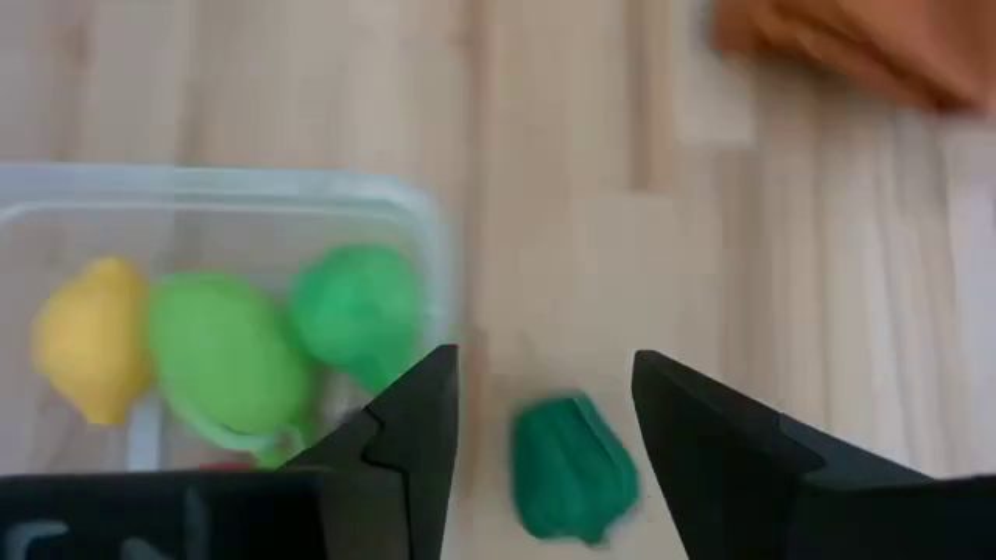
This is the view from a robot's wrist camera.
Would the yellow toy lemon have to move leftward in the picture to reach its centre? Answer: no
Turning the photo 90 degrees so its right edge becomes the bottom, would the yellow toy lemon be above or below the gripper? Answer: above
